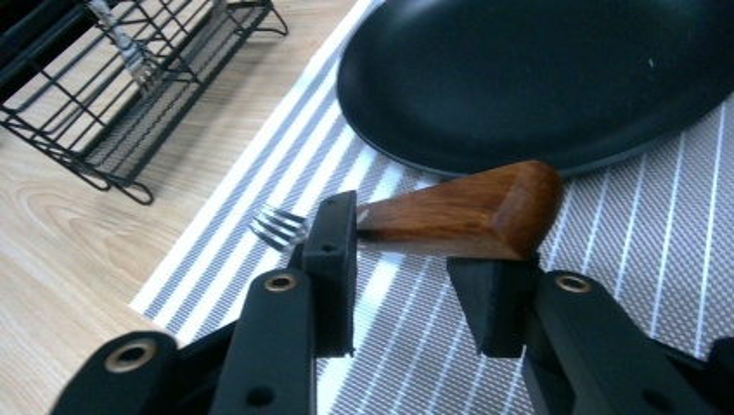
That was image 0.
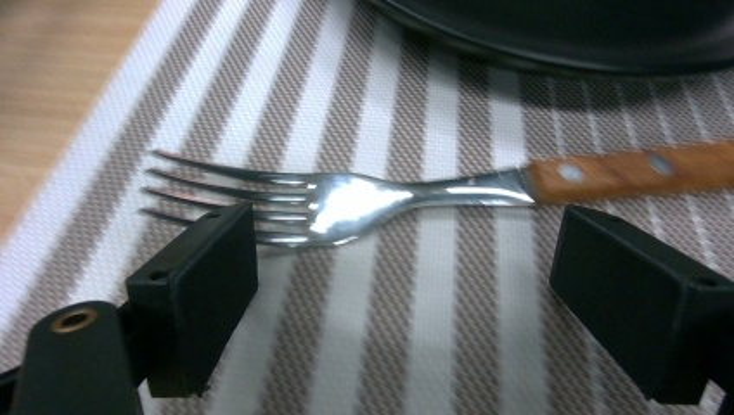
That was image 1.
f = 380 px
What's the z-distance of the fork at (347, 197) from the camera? 4.5 in
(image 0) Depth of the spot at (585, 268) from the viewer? 6.1 in
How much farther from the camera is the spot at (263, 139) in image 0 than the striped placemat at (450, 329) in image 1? 7.1 in
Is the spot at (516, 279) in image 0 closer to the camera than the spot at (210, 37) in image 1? Yes
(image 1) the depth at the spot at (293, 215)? 4.4 in
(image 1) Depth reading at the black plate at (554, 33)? 5.5 in
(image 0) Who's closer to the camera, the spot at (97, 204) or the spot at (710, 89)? The spot at (710, 89)
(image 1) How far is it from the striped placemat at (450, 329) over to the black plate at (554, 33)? 4.6 in
